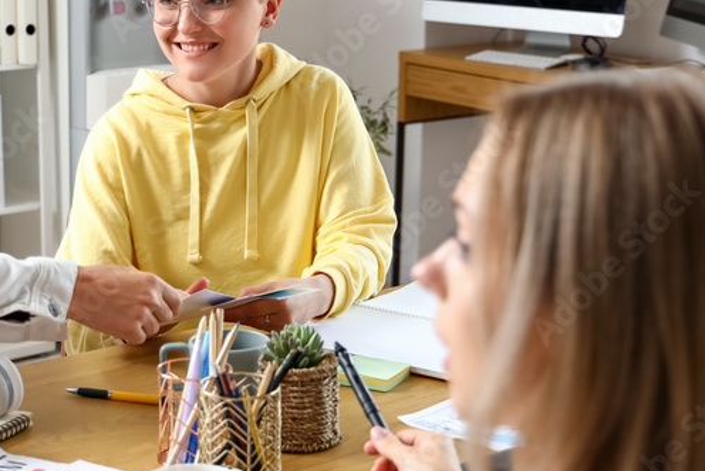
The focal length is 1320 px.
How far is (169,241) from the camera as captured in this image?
2.10 meters

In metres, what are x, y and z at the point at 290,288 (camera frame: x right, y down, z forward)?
(-0.08, 0.07, 1.81)

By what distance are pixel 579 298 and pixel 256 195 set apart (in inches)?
56.8

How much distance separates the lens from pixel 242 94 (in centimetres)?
217

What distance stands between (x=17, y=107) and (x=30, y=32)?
277mm

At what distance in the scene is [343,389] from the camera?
5.38 feet

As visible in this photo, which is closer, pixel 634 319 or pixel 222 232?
pixel 634 319

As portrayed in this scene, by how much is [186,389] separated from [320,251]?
0.76m

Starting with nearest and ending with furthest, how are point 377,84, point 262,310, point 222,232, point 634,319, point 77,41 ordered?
point 634,319
point 262,310
point 222,232
point 77,41
point 377,84

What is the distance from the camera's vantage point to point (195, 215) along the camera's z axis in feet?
6.82

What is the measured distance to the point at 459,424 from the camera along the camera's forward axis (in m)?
1.48

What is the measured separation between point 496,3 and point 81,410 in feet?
8.68

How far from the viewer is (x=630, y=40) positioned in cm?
404

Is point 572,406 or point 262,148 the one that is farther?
point 262,148

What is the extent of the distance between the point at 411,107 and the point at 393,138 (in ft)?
1.24

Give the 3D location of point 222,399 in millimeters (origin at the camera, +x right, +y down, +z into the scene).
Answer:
(-130, 163, 1314)

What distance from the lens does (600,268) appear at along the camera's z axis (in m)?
0.71

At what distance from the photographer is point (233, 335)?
142 cm

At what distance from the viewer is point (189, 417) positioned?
1343mm

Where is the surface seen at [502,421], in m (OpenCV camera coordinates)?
(0.09, 0.11, 0.78)

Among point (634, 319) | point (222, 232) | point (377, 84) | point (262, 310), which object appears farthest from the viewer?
point (377, 84)

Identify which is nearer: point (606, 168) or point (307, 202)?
point (606, 168)

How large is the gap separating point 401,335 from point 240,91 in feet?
1.88
